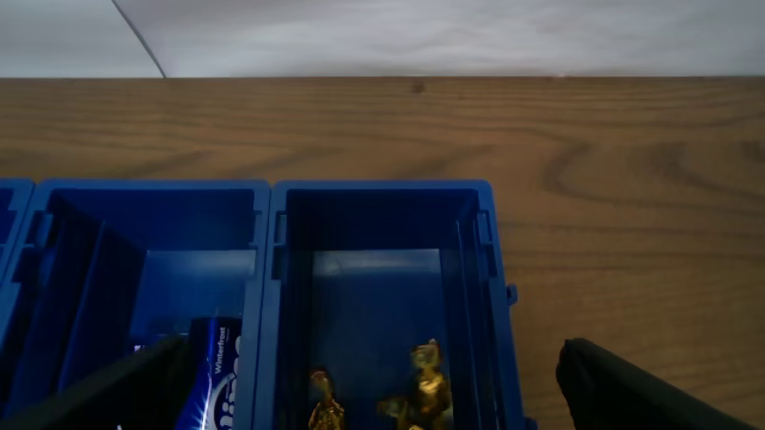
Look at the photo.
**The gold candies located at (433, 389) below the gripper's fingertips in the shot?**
Yes.

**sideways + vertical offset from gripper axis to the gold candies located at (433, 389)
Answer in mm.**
Right: 27 mm; down: 105 mm.

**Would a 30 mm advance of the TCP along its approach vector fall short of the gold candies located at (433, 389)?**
Yes.

